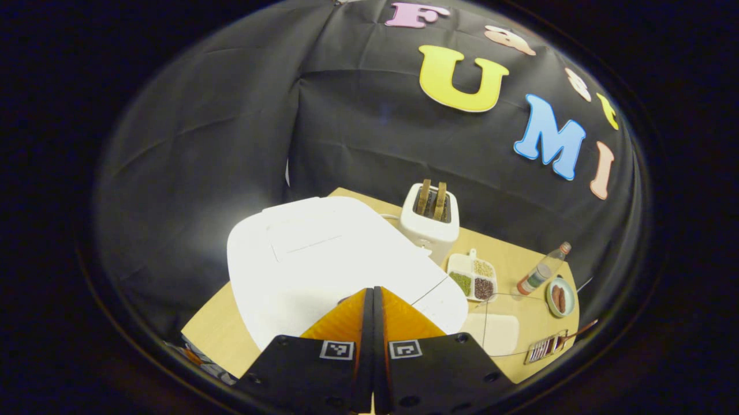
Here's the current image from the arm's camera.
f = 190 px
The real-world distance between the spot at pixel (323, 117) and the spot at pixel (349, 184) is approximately 37.7 centimeters.
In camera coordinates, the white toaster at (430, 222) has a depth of 42.2 centimeters.
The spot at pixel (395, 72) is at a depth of 50.6 centimeters.
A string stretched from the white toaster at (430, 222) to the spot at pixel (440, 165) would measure 35.3 centimeters.
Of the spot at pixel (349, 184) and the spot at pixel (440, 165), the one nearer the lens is the spot at pixel (440, 165).
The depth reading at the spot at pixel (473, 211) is 70.2 centimeters.
